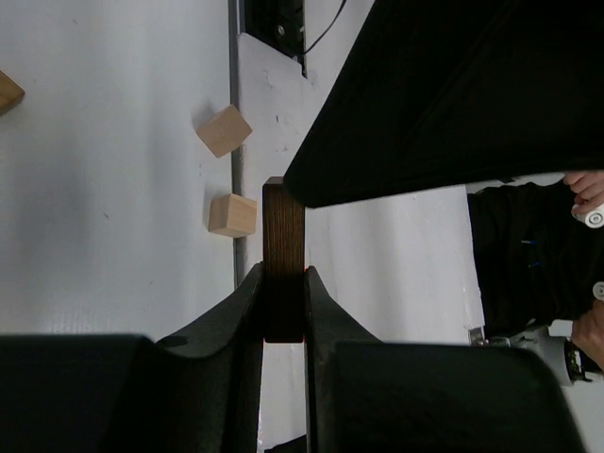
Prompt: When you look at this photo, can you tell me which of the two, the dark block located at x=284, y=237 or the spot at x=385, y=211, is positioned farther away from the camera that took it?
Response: spot at x=385, y=211

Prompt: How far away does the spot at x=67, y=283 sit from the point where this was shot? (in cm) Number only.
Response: 23.9

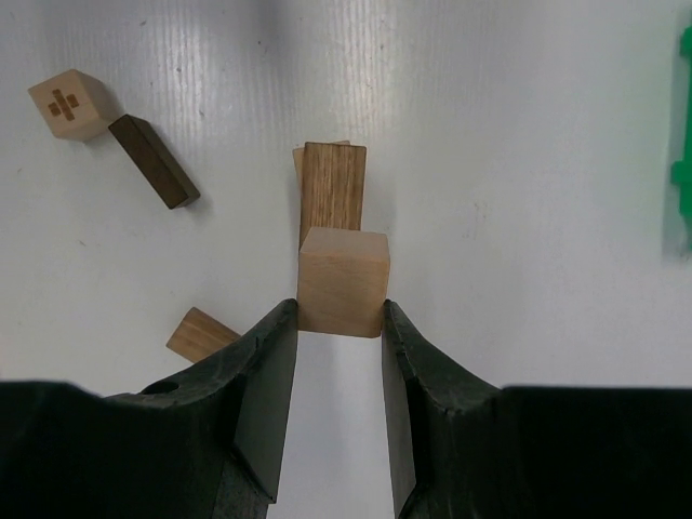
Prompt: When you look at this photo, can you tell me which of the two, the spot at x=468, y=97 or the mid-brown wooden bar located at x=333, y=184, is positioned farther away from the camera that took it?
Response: spot at x=468, y=97

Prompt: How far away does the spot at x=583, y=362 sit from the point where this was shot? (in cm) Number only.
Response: 33.5

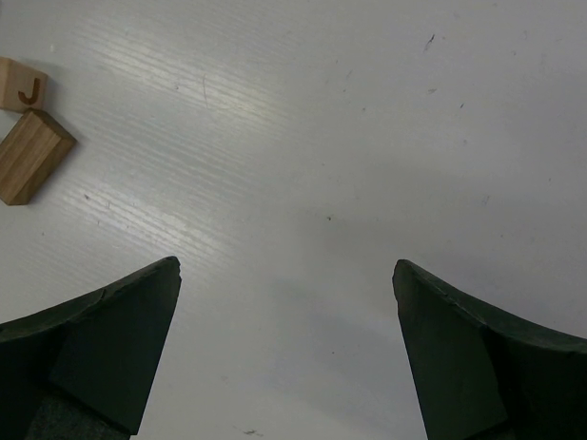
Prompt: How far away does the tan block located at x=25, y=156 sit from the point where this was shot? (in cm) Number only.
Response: 24.0

